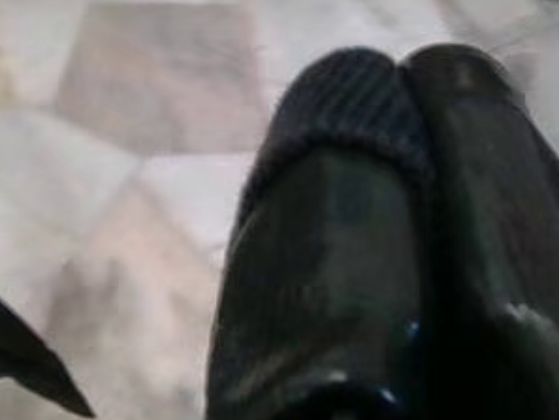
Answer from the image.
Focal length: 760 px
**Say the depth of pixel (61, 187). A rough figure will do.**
Depth: 93cm.

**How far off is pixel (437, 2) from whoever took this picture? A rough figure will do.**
Looks like 104cm.

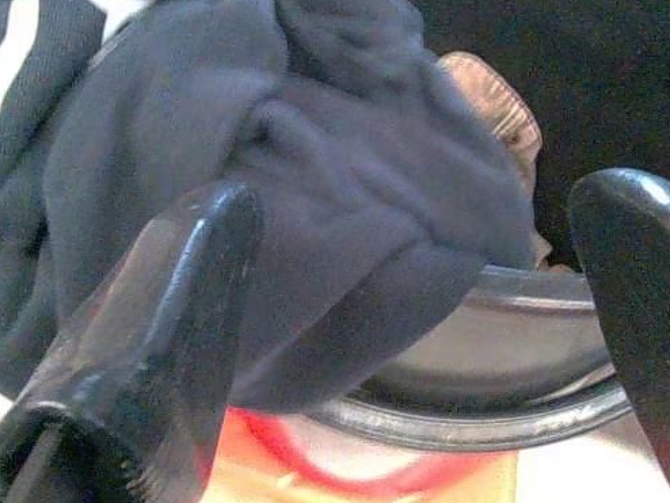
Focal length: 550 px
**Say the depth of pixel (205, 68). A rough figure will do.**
Depth: 15cm.

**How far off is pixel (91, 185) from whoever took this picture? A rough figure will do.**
Looks like 13cm.

